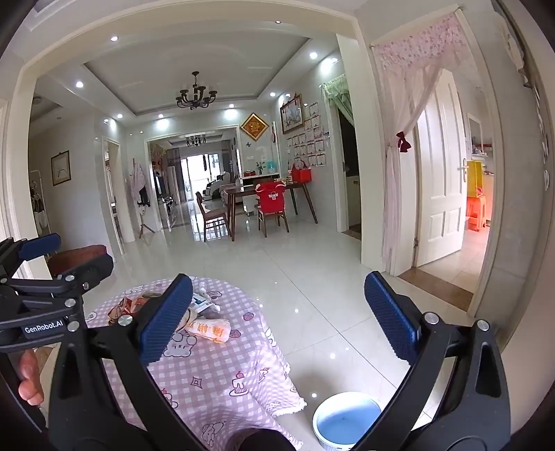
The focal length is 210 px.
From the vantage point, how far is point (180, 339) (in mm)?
377

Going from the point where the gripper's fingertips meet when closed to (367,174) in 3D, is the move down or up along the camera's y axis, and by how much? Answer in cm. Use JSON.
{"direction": "up", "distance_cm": 41.2}

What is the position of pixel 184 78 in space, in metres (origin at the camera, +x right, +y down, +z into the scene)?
(-1.593, -2.332, 2.848)

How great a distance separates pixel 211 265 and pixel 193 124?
139.83 inches

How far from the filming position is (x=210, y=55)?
2334mm

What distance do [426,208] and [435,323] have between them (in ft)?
6.92

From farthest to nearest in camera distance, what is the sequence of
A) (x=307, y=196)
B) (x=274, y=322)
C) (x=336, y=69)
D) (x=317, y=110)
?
(x=307, y=196) > (x=317, y=110) > (x=336, y=69) > (x=274, y=322)

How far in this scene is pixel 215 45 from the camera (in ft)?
6.94

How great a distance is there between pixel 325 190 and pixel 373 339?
8.348 ft

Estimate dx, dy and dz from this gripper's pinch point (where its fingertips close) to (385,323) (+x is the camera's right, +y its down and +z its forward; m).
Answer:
(0.051, 0.016, -0.045)

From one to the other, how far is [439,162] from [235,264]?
8.225ft

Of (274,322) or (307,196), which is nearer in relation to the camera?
(274,322)

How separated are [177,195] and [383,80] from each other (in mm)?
5262

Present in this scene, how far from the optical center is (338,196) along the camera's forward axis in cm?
308.7

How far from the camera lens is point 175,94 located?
11.053 feet

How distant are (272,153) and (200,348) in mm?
5065

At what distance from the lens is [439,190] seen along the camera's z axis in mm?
1671

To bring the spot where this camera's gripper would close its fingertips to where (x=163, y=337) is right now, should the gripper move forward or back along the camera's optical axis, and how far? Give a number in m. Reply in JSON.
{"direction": "back", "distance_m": 0.056}

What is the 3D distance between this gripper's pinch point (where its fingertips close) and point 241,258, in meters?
2.59

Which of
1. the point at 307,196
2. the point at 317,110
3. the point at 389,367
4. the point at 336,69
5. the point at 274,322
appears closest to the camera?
the point at 389,367

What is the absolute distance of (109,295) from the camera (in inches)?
69.73

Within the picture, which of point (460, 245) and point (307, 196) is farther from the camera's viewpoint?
point (307, 196)

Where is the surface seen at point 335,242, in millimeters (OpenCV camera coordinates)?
(769, 364, 2795)

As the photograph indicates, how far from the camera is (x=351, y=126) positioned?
9.006 ft

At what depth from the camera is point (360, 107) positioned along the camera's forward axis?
1.70 metres

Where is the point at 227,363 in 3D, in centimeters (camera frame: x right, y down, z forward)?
(-9.2, 27.0, 31.5)
